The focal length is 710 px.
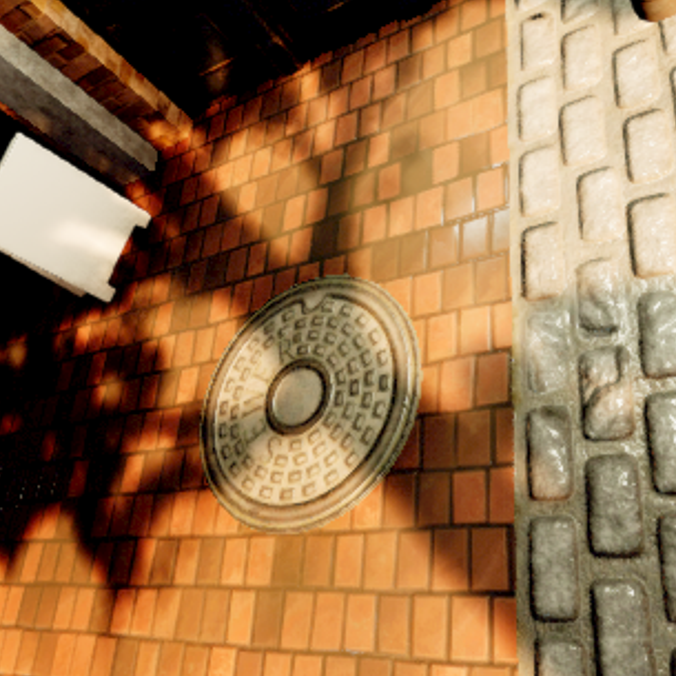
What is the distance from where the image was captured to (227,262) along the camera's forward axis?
3.46m

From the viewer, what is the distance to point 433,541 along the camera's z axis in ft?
7.48

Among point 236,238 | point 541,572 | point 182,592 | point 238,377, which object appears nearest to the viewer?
point 541,572

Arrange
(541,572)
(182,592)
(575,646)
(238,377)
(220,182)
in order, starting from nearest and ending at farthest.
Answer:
1. (575,646)
2. (541,572)
3. (182,592)
4. (238,377)
5. (220,182)

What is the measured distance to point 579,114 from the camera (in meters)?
2.61

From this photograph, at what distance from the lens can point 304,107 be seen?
11.8ft

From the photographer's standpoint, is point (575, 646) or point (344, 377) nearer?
point (575, 646)

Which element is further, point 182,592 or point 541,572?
point 182,592

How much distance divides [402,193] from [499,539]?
4.90 ft

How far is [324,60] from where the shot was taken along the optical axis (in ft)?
12.0

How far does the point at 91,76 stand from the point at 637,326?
3.02 metres

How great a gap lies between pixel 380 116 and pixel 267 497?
1.78m

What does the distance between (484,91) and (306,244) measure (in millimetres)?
982

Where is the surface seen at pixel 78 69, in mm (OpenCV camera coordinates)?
(-1345, -1387, 3710)

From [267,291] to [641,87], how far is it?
1.69 metres

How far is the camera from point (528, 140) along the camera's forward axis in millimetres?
2696

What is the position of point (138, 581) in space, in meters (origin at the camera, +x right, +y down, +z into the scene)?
(-0.83, 1.02, 2.93)

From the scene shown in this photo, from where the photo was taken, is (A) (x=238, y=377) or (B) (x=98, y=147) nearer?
(A) (x=238, y=377)

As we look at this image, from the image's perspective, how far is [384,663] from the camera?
220cm

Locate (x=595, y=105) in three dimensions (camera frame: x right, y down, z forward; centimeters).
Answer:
(93, -84, 259)

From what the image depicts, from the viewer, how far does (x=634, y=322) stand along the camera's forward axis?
218cm

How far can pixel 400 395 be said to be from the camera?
252 centimetres

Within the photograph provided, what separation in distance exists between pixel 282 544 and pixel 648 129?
194 centimetres
